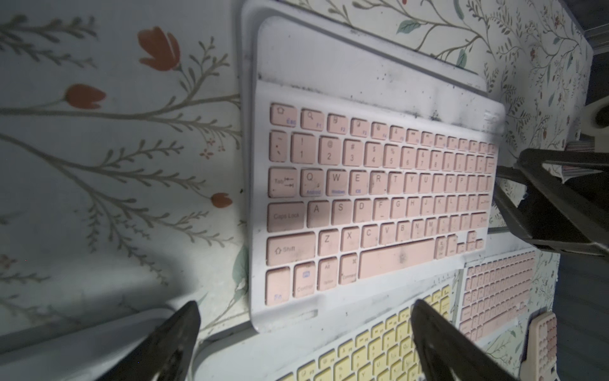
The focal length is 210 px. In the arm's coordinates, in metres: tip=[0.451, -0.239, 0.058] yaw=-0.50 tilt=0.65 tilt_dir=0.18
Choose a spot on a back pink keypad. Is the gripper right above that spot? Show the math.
Back pink keypad: at (379, 192)
Where the gripper would land: (282, 287)
Error right in the picture ≈ 0.069 m
Error up in the picture ≈ 0.045 m
Picture right, in the arm's axes = (cos(yaw), sin(yaw)) = (cos(-0.50), sin(-0.50)) = (0.878, -0.479)
Picture up, in the arm's axes = (-sin(yaw), cos(yaw)) = (0.479, 0.878)
Move = error right × picture right + error up × picture up = 0.069 × (0.878, -0.479) + 0.045 × (0.479, 0.878) = (0.082, 0.006) m
Goal = tip + move = (0.451, -0.239) + (0.082, 0.006) = (0.533, -0.233) m
Distance to move = √(0.082² + 0.006²) = 0.082 m
Lined up (within 0.02 m)? 0.082 ≥ 0.02, so no
